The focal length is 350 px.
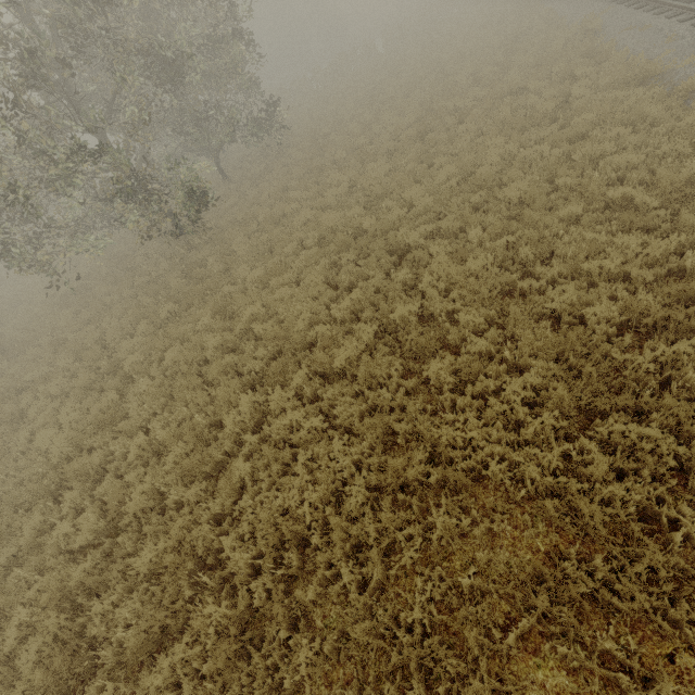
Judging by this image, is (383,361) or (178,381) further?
(178,381)

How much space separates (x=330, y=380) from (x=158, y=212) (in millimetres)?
10613

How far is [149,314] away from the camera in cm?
1223

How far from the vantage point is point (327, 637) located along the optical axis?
4.19 metres

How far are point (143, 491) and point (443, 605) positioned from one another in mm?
6144

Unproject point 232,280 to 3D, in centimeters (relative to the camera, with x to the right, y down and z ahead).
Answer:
(-389, -227, 1180)

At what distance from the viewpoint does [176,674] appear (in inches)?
187

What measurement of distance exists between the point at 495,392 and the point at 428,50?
103ft

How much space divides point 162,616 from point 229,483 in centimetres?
190

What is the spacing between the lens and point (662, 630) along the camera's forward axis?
11.6ft

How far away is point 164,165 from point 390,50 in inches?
1275

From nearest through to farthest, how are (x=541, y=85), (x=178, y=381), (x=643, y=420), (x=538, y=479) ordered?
(x=538, y=479), (x=643, y=420), (x=178, y=381), (x=541, y=85)

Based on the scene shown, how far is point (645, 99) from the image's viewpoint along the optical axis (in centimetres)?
1025

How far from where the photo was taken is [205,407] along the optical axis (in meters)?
7.99

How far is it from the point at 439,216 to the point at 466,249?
2328 mm

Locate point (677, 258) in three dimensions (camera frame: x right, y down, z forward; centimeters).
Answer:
(604, -162, 637)

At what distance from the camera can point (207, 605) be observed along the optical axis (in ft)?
15.9

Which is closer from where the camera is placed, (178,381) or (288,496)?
(288,496)

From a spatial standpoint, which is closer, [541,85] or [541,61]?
[541,85]

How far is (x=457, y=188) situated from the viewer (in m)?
10.2

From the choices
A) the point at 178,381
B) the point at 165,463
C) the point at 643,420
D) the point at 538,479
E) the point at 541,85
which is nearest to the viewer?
the point at 538,479

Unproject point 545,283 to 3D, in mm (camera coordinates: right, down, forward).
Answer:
(3921, -1257, 6875)

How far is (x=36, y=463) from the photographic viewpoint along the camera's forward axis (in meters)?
8.60
